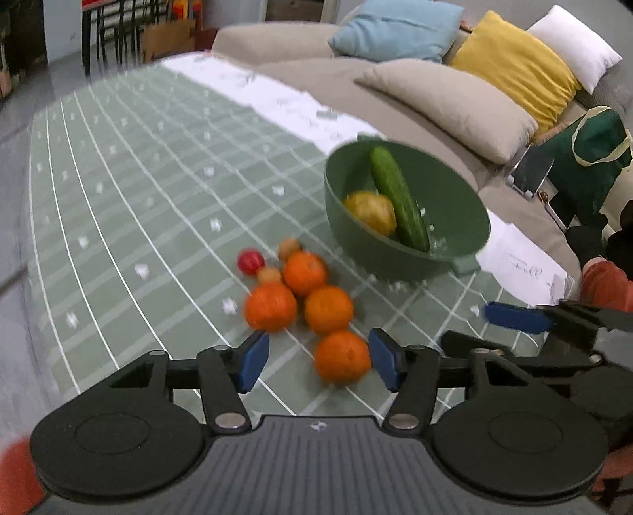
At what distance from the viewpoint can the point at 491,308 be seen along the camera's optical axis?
196 millimetres

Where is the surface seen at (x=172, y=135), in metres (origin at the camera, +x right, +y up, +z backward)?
(-0.245, 0.216, -0.421)

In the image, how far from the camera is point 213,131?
440mm

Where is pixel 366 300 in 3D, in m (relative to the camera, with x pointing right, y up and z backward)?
(0.049, -0.037, -0.296)

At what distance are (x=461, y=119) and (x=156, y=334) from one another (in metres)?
0.660

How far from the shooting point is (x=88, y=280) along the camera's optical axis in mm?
249

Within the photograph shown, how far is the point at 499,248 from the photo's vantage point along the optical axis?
1.268ft

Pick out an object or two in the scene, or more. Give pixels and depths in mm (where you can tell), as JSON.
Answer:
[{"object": "cucumber", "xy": [400, 198], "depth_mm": 323}, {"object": "green bag", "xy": [590, 159]}, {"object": "green bowl", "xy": [380, 260], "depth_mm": 264}, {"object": "phone", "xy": [530, 174], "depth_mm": 501}, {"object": "yellow fruit", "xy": [372, 212], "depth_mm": 291}, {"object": "beige sofa", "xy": [303, 74], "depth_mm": 681}]

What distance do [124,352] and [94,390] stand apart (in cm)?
20.3

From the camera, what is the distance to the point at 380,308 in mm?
292

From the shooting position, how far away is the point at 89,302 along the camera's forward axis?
9.31 inches

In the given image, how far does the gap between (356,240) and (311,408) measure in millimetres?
153

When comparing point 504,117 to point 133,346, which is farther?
point 504,117

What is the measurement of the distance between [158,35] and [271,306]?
257.5 cm

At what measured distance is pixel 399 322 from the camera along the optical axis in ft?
0.939

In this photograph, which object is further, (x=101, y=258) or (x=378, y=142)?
(x=378, y=142)

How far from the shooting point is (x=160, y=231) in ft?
0.998
